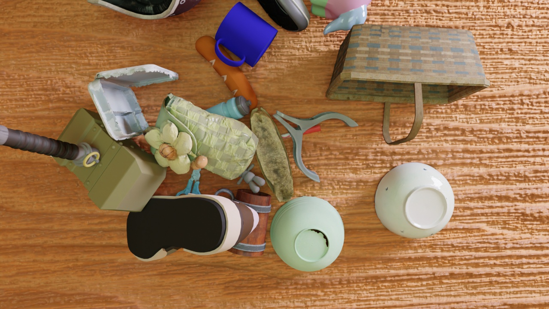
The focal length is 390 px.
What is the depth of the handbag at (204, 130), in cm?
66.7
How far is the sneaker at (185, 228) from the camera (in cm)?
70.4
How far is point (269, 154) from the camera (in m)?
0.725
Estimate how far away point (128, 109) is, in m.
0.599
